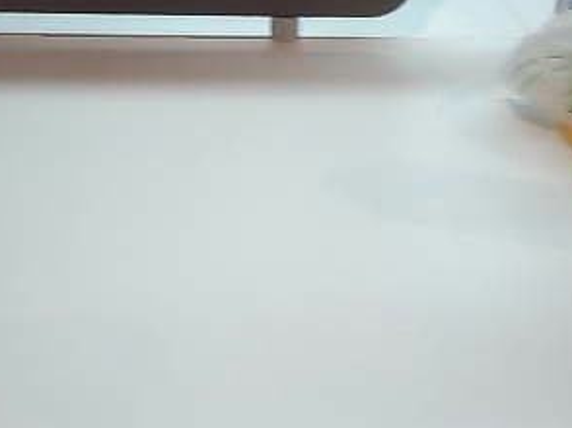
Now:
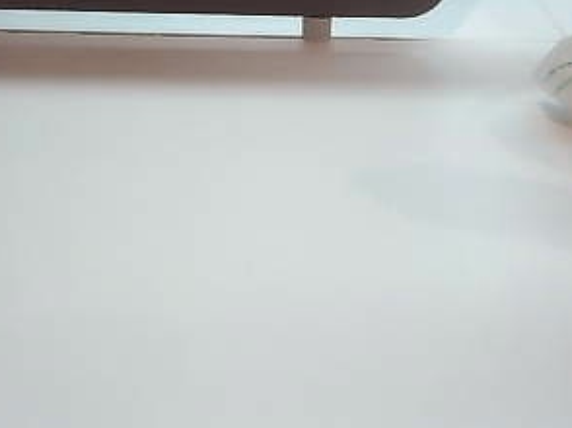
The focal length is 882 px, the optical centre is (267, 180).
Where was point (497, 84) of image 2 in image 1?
[464, 82]
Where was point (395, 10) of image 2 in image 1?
[362, 10]
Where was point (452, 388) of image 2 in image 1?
[424, 383]
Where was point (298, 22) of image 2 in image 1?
[267, 22]
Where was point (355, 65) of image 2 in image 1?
[324, 64]
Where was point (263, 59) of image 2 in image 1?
[232, 59]
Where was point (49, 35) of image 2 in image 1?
[16, 37]
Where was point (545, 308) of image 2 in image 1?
[514, 302]
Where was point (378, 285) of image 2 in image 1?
[350, 282]
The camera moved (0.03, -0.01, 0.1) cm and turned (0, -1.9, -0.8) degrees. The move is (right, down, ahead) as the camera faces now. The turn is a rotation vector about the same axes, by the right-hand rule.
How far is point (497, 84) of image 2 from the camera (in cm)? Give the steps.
In image 1: (464, 82)
Lens distortion: small
With the camera's turn undone = (464, 82) rotated by (0, 1.9, 0.8) degrees = (496, 84)
Parallax in x = 496 - 497 = -1 px, too small to triangulate
Depth ≈ 62.7 cm
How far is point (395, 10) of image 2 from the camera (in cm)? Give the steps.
In image 1: (362, 10)
Lens distortion: small
With the camera's turn undone = (362, 10) rotated by (0, 1.9, 0.8) degrees = (394, 11)
Parallax in x = 394 - 395 = -1 px, too small to triangulate
Depth ≈ 65.4 cm
